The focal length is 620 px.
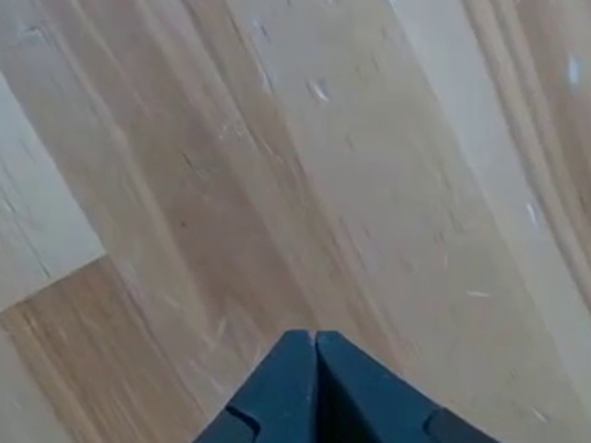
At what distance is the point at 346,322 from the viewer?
164mm

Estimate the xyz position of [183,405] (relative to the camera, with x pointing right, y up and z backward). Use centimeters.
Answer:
(-3.0, -4.9, -16.0)

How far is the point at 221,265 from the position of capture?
0.158 meters

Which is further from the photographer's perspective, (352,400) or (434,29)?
(434,29)

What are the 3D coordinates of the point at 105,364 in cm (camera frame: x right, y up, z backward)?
(-4.9, -3.7, -15.6)

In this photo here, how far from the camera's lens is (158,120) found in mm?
152

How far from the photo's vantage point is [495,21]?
6.33 inches

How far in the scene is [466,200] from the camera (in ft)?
0.540

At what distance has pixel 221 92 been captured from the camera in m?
0.153

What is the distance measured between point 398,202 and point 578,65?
2.29 inches

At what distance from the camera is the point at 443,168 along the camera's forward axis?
16.3cm

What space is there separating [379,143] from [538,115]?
42mm

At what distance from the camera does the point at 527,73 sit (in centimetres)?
16.3

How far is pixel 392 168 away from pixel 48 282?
92 mm

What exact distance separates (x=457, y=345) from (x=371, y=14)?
89 millimetres

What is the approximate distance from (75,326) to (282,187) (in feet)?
0.209

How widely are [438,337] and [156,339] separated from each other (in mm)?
75

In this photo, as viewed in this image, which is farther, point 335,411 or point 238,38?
point 238,38

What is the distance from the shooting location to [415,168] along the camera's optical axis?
0.532 ft

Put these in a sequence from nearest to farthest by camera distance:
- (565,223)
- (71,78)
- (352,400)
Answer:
(352,400) < (71,78) < (565,223)

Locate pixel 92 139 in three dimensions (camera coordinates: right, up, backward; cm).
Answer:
(-5.0, 2.0, -15.0)

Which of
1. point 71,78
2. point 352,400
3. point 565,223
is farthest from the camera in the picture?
point 565,223

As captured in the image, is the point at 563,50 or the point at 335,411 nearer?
the point at 335,411
